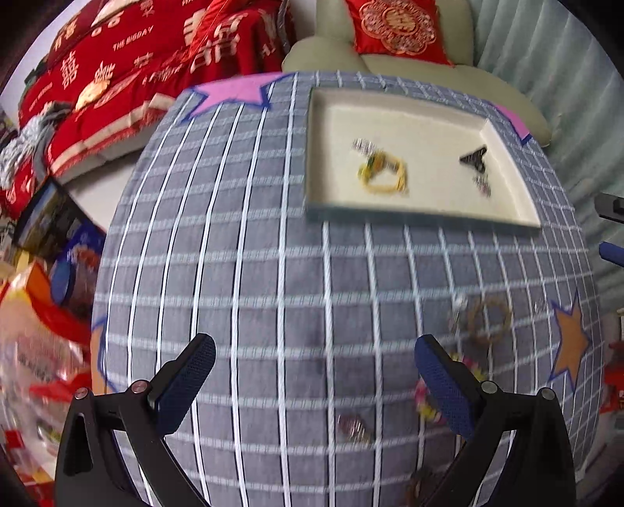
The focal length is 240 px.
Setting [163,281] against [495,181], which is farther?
[495,181]

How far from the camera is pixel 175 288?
200mm

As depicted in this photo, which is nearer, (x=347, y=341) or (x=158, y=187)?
(x=347, y=341)

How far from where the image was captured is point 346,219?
21.0 cm

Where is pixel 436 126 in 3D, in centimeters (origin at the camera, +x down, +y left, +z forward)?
(-20.8, -18.1, 27.9)

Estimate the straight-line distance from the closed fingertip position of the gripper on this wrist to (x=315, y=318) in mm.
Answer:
61

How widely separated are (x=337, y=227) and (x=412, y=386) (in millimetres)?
156

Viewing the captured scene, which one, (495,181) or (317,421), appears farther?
(495,181)

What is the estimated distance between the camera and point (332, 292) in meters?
0.199

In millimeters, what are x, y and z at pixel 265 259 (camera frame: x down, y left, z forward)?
(-7, 44, 210)

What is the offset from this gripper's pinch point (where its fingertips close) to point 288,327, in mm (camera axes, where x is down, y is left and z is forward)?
(14, 21, 59)

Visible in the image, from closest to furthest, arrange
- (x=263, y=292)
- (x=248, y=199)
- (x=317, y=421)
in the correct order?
(x=317, y=421)
(x=263, y=292)
(x=248, y=199)

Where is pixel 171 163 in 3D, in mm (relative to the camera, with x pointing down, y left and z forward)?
(-138, 191, 257)

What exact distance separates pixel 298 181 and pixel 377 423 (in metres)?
0.240

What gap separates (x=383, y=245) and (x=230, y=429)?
0.212 metres

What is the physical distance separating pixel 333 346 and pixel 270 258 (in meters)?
0.092

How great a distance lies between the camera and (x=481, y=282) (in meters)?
0.200

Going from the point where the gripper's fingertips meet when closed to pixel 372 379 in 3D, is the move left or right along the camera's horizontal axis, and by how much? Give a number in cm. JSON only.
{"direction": "right", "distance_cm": 4.6}

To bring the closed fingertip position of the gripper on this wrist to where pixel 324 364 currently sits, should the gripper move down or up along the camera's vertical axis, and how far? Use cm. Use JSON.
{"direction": "down", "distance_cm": 4.2}

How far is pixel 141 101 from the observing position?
58.2 centimetres

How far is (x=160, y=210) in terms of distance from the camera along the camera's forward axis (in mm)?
231

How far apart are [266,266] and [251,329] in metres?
0.055

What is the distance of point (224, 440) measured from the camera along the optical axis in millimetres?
154

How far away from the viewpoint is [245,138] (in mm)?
267

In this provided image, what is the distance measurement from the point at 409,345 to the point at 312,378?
0.275 feet

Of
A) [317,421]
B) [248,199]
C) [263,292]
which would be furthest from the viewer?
[248,199]

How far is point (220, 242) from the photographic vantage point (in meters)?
0.215
